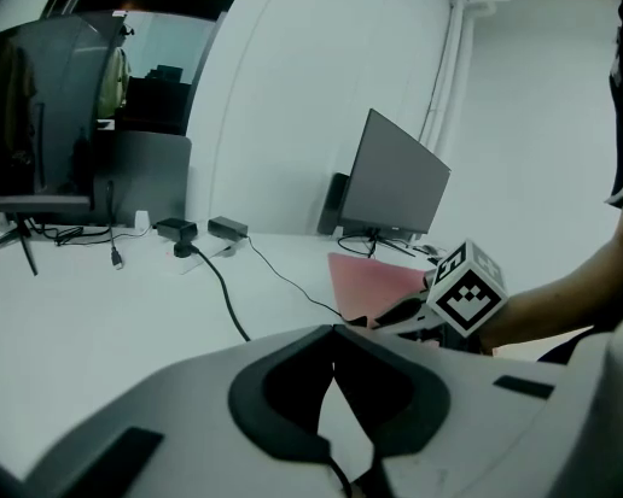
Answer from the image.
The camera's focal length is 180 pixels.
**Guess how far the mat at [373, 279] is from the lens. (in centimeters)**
approx. 50.9 centimeters

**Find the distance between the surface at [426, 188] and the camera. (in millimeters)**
approx. 709 millimeters

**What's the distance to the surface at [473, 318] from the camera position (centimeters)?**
approx. 14.0 centimeters

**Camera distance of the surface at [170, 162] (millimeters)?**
approx. 378 millimeters

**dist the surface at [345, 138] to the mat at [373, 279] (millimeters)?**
approx. 573 millimeters

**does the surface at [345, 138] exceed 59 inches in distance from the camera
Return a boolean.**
false

